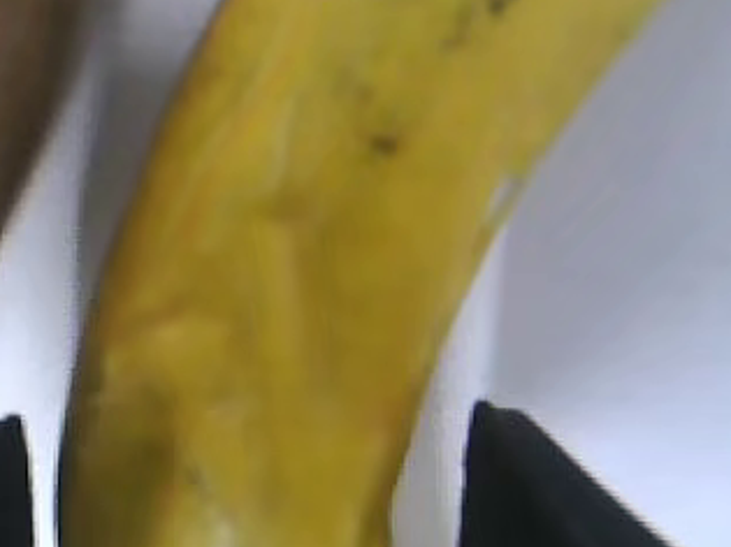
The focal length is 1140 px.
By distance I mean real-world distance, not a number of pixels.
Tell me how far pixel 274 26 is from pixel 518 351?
2.44 inches

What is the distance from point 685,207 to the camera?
14.0 centimetres

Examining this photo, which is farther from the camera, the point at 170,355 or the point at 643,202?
the point at 643,202

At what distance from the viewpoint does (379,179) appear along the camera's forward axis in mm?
101

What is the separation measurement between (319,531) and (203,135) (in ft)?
0.132

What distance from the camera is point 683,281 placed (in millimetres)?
143

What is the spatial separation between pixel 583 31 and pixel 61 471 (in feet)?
0.224

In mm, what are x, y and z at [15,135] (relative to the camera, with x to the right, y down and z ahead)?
(-31, -12, 97)

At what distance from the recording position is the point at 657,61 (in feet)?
0.444

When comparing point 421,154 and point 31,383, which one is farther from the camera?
point 31,383

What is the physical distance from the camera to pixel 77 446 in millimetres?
115

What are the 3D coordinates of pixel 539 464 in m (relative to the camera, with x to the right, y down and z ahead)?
(0.016, 0.017, 0.106)

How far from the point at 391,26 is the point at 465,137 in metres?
0.012

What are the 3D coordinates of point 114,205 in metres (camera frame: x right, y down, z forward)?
(-0.032, -0.009, 0.144)

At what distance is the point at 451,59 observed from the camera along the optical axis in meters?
0.098

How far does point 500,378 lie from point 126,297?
0.185 feet

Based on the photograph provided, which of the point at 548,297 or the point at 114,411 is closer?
the point at 114,411

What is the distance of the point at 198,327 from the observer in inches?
4.20

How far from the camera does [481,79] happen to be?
3.89 inches

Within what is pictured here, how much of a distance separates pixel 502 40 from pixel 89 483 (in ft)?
0.195

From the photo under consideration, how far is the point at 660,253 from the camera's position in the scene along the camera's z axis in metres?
0.142
